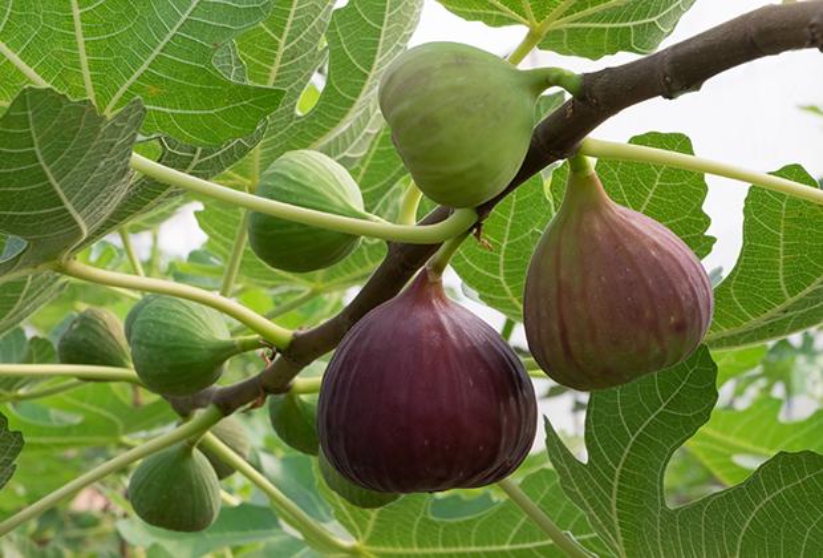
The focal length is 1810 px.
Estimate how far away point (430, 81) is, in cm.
44.0
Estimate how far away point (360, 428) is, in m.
0.48
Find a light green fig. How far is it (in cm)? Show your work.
Position in the image: (459, 120)
Opposite edges: (424, 44), (497, 194)
Size in pixels = √((497 − 424)² + (194 − 44)²) = 167 px
Real size ≈ 4.1 cm
Distance from the camera = focal length × real size ÷ size in pixels = 1810 × 4.1 ÷ 167 = 44.4 cm
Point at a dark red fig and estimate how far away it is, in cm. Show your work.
Position in the image: (611, 291)
Opposite edges: (574, 172), (635, 376)
Size in pixels = √((635 − 574)² + (376 − 172)²) = 213 px
Real size ≈ 5.5 cm
Distance from the camera = focal length × real size ÷ size in pixels = 1810 × 5.5 ÷ 213 = 46.7 cm
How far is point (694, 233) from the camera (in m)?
0.58
